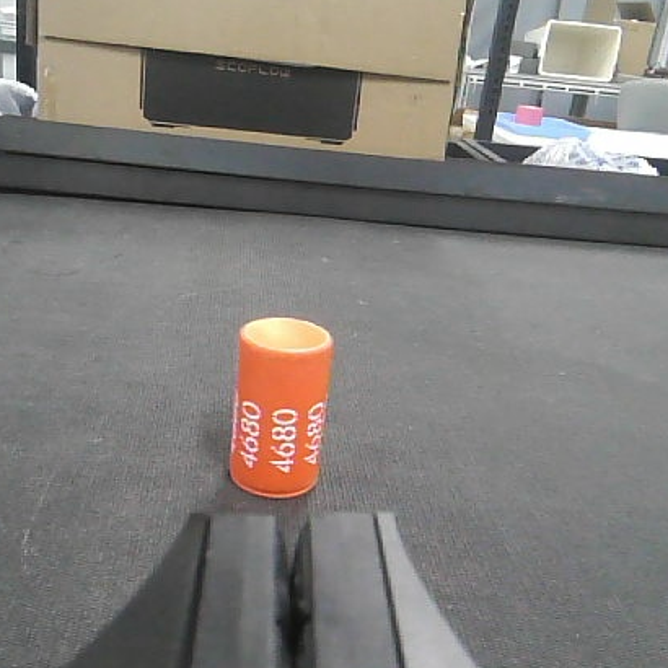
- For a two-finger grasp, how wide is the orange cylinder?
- about 0.046 m
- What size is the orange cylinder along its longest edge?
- about 0.089 m
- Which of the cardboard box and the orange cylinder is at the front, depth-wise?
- the orange cylinder
